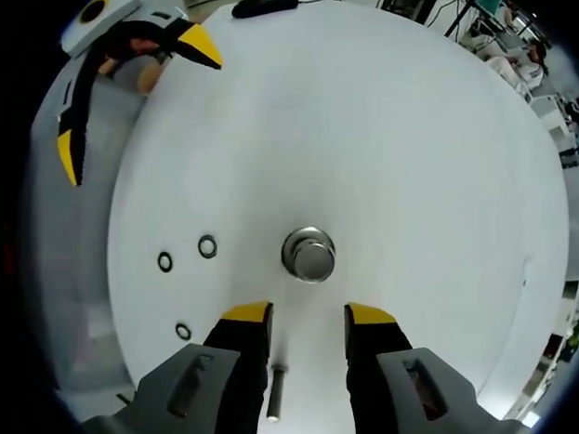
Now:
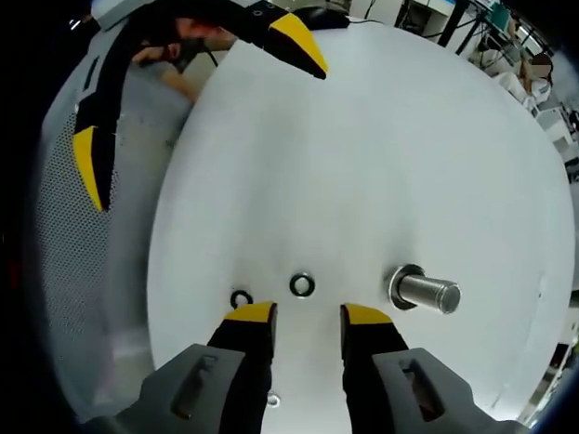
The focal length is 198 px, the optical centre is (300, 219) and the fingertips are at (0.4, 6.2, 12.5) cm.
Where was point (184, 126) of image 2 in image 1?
[139, 116]
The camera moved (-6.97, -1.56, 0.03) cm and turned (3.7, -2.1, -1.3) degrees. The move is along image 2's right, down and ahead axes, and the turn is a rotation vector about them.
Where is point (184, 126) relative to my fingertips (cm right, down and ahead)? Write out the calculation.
Same point in image 1: (139, 116)
Lens distortion: too large to triangulate
Depth ≈ 17.4 cm
Right of the camera ≈ -12.9 cm
Down from the camera ≈ -10.3 cm
From the fingertips = (right, down, depth) − fingertips = (-12.9, -10.3, 17.4) − (0.4, 6.2, 12.5) = (-13.3, -16.5, 4.9) cm
Would closing now pinch that exact spot? no
